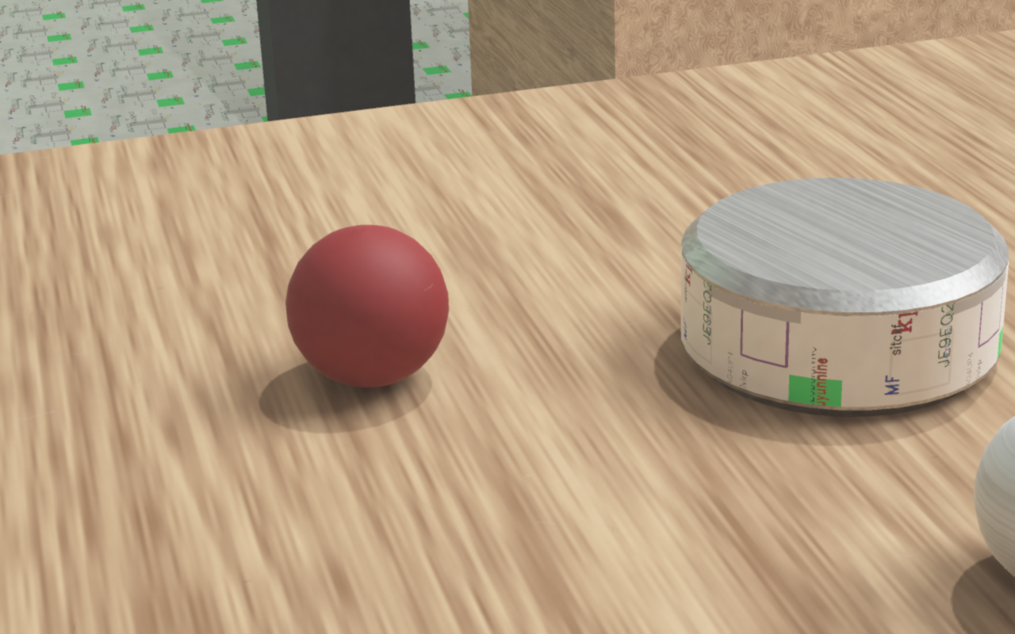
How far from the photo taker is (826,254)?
0.481m

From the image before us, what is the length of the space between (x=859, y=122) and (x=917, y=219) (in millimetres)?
181

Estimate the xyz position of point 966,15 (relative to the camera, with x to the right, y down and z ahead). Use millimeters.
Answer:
(505, -332, 2074)

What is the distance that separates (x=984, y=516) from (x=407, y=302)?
15.7 cm

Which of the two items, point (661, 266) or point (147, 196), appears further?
point (147, 196)

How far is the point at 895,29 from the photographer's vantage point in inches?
80.98

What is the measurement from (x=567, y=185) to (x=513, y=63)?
1.774 metres

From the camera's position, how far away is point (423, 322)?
0.481m

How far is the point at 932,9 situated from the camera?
205.9cm

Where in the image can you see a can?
(843, 295)

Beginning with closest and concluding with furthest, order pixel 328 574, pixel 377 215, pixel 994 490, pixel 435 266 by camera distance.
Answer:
pixel 994 490 < pixel 328 574 < pixel 435 266 < pixel 377 215

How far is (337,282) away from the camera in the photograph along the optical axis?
0.476 m

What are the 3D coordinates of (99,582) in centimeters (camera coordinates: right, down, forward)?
(-9.1, 5.9, 41.9)

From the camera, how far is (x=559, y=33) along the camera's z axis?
2.164m

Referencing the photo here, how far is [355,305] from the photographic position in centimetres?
47.4

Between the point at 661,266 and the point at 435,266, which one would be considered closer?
the point at 435,266

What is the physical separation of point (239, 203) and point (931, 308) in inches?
10.01

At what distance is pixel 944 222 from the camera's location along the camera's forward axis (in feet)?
1.635
